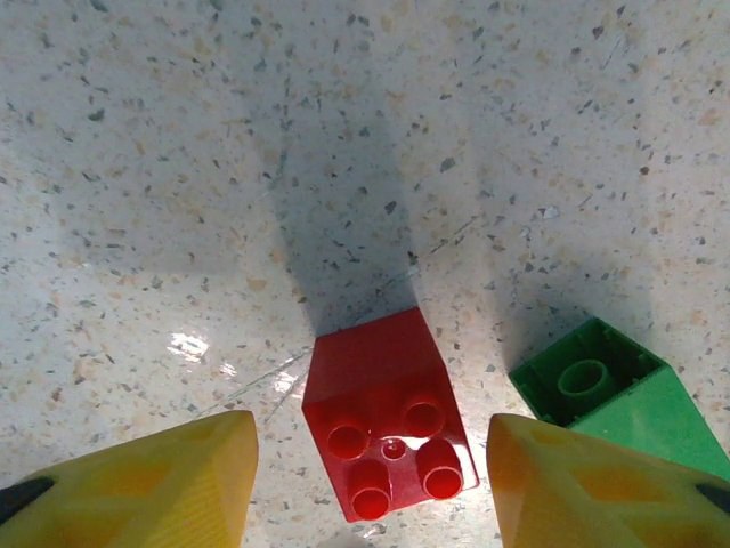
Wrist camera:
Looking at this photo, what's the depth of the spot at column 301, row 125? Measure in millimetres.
Roughly 115 millimetres

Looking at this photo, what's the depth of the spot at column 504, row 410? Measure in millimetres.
Roughly 137 millimetres

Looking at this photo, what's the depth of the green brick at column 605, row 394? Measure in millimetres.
Roughly 108 millimetres

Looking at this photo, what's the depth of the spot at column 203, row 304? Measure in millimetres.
Roughly 126 millimetres

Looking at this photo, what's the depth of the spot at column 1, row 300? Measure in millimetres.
Roughly 124 millimetres

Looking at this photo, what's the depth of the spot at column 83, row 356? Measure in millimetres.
Roughly 129 millimetres

